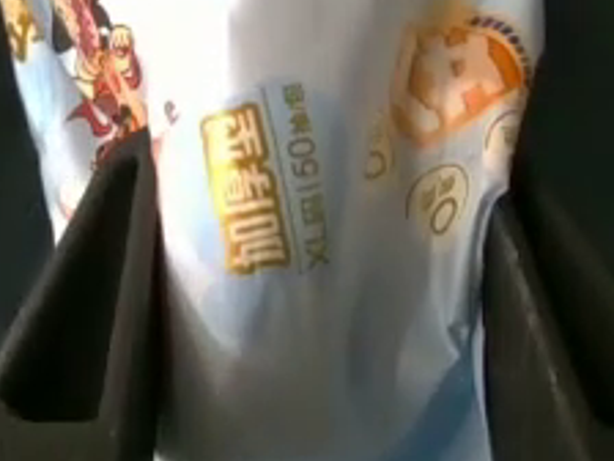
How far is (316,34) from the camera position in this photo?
9.9 cm

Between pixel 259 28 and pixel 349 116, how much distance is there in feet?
0.05

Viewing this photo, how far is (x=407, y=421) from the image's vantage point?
111mm

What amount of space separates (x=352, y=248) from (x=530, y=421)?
0.03 m

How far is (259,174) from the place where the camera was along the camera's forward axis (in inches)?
3.91

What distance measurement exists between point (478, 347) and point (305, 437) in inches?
0.92

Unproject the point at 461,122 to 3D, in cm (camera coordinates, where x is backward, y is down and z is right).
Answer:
(-10.9, -1.3, 1.8)

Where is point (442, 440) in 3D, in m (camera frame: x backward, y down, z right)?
(-0.112, 0.025, 0.016)

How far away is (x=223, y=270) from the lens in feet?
0.33

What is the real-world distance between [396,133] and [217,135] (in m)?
0.02

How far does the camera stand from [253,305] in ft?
0.33

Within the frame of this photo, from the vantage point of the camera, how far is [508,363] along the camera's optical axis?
10.3 cm

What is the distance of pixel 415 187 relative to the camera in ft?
0.36

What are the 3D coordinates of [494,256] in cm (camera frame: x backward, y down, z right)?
(-10.8, 0.3, 2.2)

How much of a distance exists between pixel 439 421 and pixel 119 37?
62 millimetres

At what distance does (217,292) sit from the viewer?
101 millimetres

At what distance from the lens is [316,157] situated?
101 millimetres

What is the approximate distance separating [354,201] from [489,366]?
26 mm
